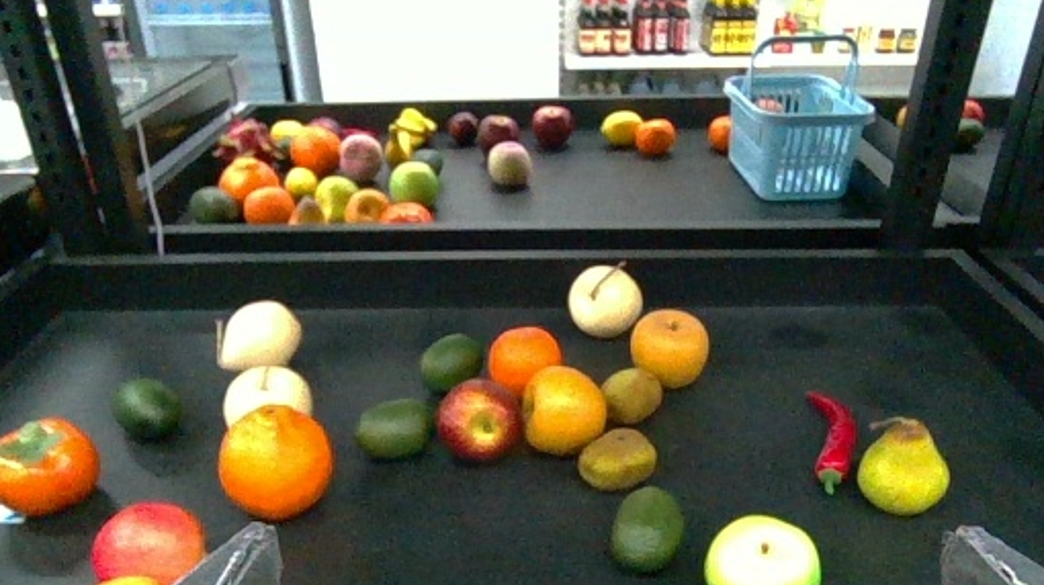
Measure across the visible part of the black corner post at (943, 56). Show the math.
Actual size ≈ 6.4 cm
Opposite edges: (922, 51), (973, 65)
Size in pixels = √((973 - 922)² + (65 - 51)²) = 53 px
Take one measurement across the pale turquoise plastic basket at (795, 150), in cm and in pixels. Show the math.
Actual size ≈ 26.7 cm
Opposite edges: (730, 121), (872, 116)
Size in pixels = √((872 - 730)² + (121 - 116)²) = 142 px
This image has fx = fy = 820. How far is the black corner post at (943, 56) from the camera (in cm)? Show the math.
Distance = focal length × actual size / size in pixels = 820 × 6.4 / 53 = 99.0 cm
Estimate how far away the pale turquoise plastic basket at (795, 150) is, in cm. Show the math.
Distance = focal length × actual size / size in pixels = 820 × 26.7 / 142 = 154.2 cm
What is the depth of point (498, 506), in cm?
73.1
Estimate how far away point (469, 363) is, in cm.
89.3
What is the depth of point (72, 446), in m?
0.714
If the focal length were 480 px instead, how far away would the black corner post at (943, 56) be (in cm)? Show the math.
Distance = focal length × actual size / size in pixels = 480 × 6.4 / 53 = 58.0 cm
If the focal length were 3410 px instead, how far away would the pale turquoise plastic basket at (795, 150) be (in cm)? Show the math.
Distance = focal length × actual size / size in pixels = 3410 × 26.7 / 142 = 641.2 cm
